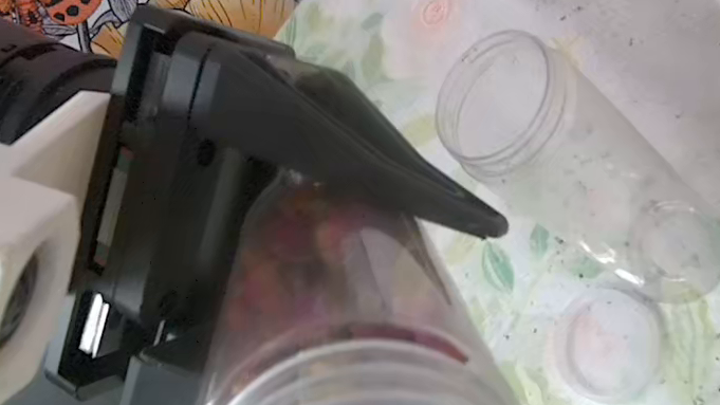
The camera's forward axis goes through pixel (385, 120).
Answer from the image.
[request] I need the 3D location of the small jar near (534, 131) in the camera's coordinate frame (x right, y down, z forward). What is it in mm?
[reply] (55, -5, 250)
